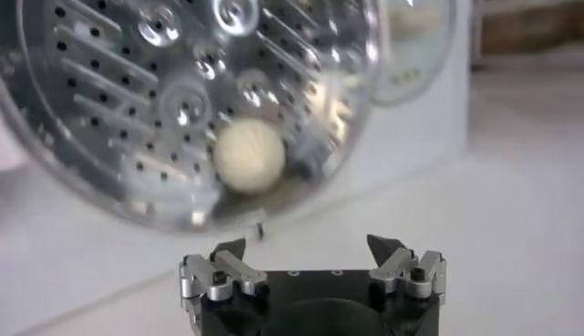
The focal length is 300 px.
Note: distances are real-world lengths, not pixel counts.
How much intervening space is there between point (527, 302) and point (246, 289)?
0.366 meters

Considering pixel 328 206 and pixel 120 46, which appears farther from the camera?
pixel 328 206

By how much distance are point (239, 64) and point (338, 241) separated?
13.06 inches

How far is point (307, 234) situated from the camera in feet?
1.786

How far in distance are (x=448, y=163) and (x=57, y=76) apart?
28.07 inches

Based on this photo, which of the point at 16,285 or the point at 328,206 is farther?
the point at 328,206

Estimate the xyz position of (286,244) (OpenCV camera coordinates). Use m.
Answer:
(-0.015, 0.124, 0.529)

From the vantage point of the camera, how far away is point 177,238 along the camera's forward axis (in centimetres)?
47.5

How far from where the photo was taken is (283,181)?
31.5 cm

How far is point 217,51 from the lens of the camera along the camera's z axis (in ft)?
0.950

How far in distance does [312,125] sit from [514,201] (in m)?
0.419

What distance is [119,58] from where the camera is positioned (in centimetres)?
25.7

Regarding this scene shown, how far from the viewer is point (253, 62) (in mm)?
307

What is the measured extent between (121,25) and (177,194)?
0.158 meters

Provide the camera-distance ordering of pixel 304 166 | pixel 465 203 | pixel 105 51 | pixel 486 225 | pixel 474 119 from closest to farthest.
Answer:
pixel 105 51
pixel 304 166
pixel 486 225
pixel 465 203
pixel 474 119

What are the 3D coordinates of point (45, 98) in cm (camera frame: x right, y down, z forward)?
(-19.5, -5.9, 23.3)

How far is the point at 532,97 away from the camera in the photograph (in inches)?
41.18

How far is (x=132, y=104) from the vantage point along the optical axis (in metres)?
0.273

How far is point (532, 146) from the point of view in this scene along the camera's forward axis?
0.701m

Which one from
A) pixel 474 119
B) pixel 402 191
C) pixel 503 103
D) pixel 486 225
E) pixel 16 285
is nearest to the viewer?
pixel 16 285

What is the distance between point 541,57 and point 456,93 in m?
1.169

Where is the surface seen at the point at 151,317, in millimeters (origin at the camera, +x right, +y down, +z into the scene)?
(-223, 225, 467)

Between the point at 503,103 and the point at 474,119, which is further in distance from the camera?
the point at 503,103
